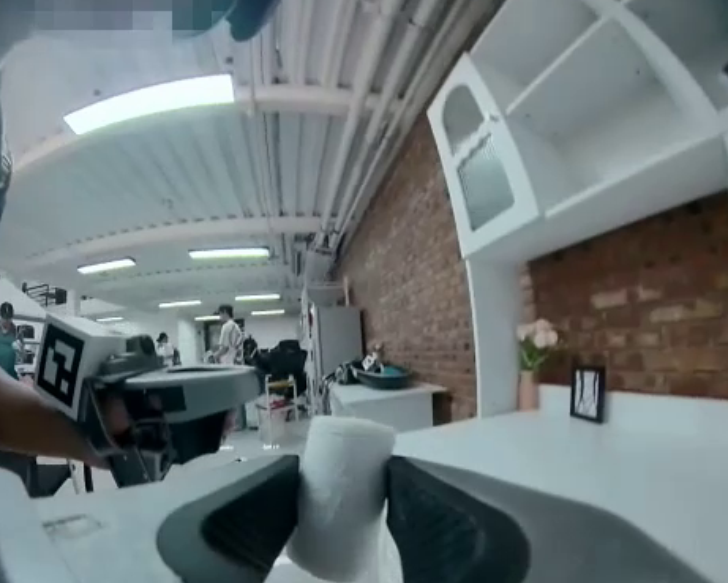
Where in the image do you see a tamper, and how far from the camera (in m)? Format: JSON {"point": null, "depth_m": null}
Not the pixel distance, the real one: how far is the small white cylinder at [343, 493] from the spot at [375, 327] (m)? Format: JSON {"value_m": 2.60}
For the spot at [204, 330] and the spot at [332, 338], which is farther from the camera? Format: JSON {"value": "spot at [204, 330]"}
